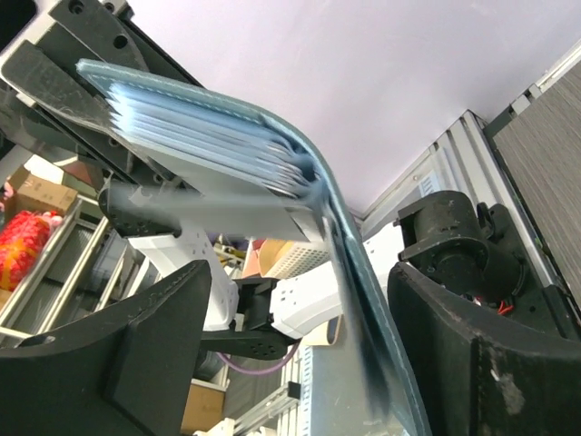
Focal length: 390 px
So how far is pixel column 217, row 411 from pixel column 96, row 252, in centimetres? 182.4 centimetres
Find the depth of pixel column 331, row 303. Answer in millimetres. 441 millimetres
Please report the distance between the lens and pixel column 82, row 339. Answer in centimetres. 7.5 centimetres
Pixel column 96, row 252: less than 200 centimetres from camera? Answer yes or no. No
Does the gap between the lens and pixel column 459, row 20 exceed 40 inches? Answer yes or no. No
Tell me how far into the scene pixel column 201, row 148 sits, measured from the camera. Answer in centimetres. 11.8 centimetres
